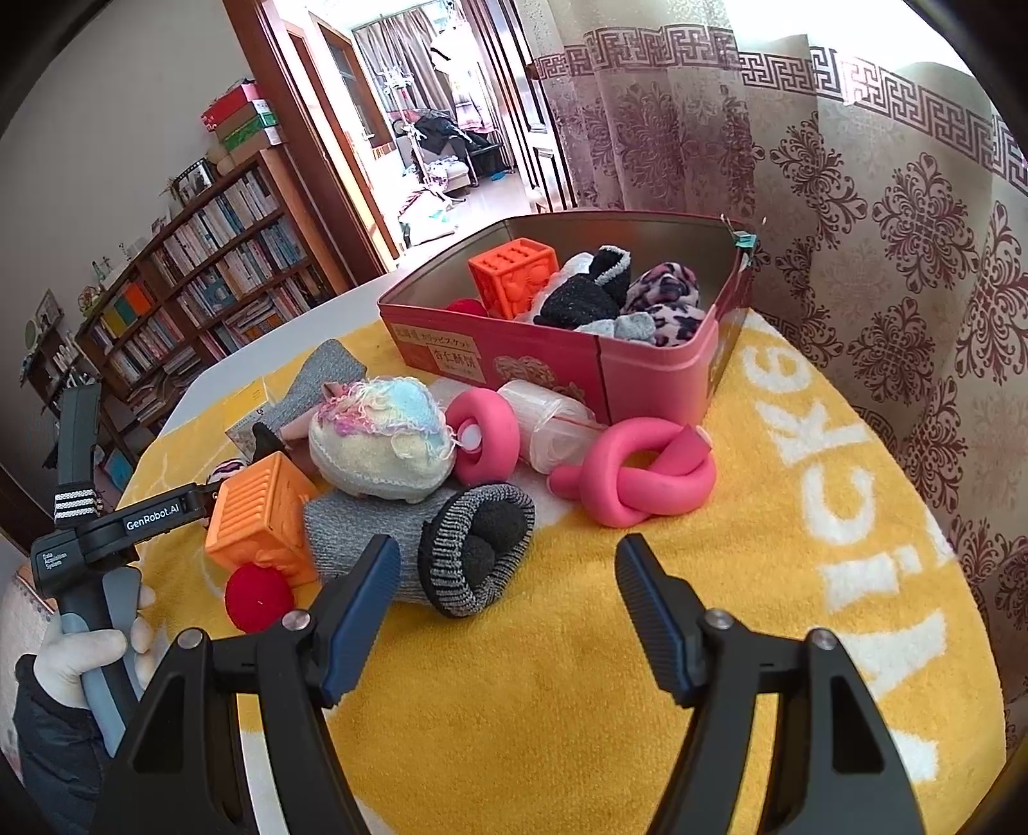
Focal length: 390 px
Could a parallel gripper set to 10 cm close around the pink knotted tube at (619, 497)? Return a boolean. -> True
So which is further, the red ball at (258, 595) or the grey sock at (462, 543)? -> red ball
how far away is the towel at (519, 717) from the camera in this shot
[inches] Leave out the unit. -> 5
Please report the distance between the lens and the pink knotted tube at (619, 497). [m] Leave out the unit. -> 0.15
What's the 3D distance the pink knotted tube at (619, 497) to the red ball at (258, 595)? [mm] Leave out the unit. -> 175
